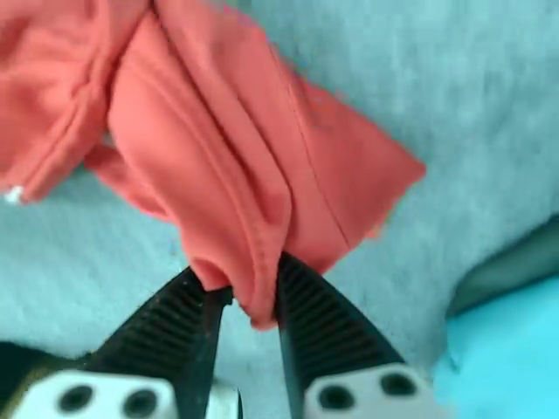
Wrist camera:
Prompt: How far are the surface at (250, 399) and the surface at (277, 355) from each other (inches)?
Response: I get 2.3 inches.

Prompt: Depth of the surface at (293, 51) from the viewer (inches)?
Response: About 5.8 inches.

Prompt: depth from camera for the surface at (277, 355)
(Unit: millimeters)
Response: The depth is 260 millimeters.

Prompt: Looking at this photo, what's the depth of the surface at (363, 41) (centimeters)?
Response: Around 14.4 centimeters.

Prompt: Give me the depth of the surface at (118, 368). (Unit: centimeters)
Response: Looks like 8.2 centimeters.

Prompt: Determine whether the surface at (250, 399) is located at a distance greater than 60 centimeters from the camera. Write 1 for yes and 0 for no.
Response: 0

